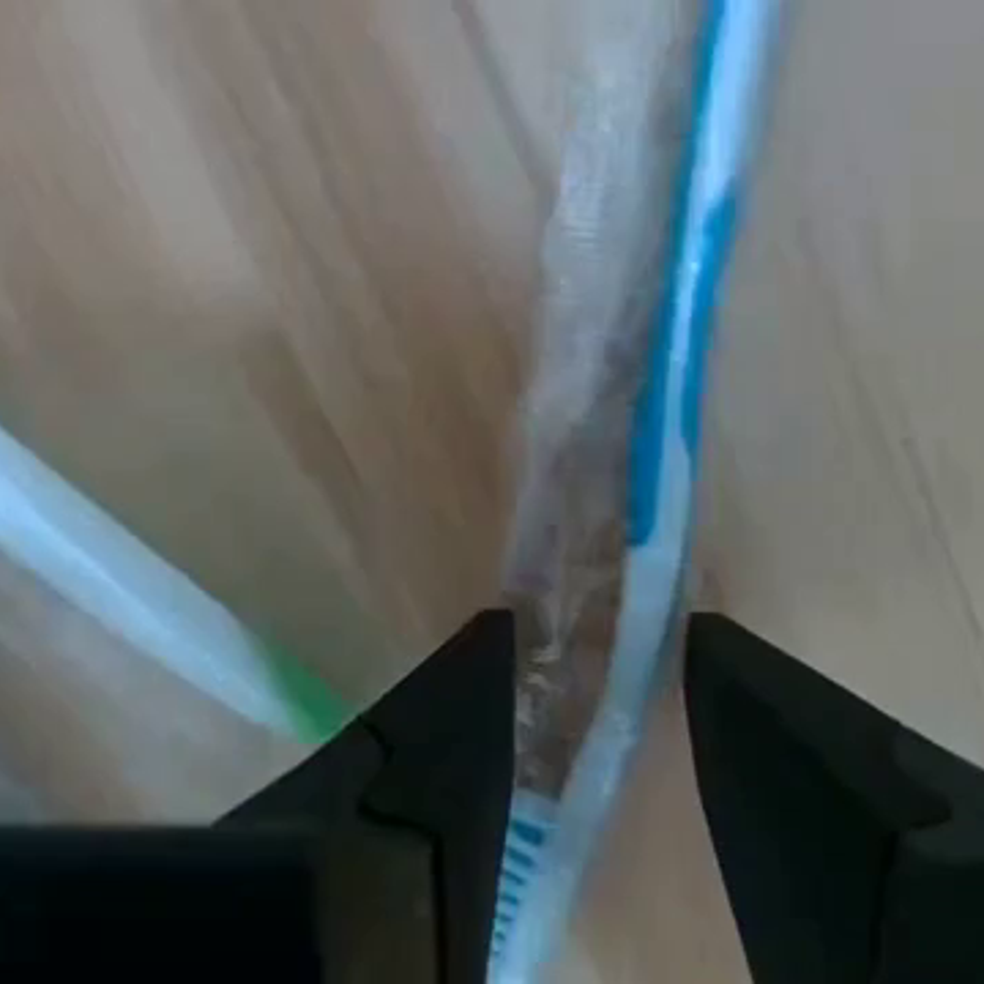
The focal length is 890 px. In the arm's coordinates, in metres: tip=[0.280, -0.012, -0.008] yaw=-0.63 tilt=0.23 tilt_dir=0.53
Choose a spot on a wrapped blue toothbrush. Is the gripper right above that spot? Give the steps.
Wrapped blue toothbrush: at (660, 411)
Spot straight below the gripper: (595, 632)
Gap right in the image ≈ 0.008 m
Gap up in the image ≈ 0.028 m
Image right, in the arm's axes = (cos(yaw), sin(yaw)) = (cos(-0.63), sin(-0.63)) = (0.808, -0.589)
Image up, in the arm's axes = (-sin(yaw), cos(yaw)) = (0.589, 0.808)
Move = gap right × image right + gap up × image up = 0.008 × (0.808, -0.589) + 0.028 × (0.589, 0.808) = (0.023, 0.018) m
Target = tip + move = (0.280, -0.012) + (0.023, 0.018) = (0.303, 0.006) m
Length of the move = √(0.023² + 0.018²) = 0.029 m
Lined up (within 0.02 m)? 0.029 ≥ 0.02, so no
